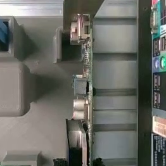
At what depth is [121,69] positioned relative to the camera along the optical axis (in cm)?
28.3

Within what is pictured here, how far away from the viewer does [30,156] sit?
0.260m

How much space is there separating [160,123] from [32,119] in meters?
0.132

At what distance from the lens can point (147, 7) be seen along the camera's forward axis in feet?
0.879

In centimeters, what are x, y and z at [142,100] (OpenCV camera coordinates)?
(6.3, 1.9, 26.9)

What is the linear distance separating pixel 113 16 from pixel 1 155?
197 mm

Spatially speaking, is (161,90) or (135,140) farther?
(135,140)

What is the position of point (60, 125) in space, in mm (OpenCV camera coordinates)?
(-25, 47, 272)

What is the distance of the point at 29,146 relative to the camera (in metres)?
0.268

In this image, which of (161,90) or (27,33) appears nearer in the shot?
(161,90)

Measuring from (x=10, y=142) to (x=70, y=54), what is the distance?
0.115m

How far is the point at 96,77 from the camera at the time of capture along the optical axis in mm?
281

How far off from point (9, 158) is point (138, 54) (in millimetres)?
173

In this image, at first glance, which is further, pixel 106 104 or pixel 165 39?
pixel 106 104

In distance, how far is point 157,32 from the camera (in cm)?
25.4

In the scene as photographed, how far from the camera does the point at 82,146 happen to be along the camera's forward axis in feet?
0.449

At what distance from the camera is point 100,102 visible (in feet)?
0.923

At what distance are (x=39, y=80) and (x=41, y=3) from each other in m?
0.086

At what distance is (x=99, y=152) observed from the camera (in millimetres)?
280

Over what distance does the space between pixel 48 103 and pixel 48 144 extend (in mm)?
45

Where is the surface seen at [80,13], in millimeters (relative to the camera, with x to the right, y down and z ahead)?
(-2, -39, 141)
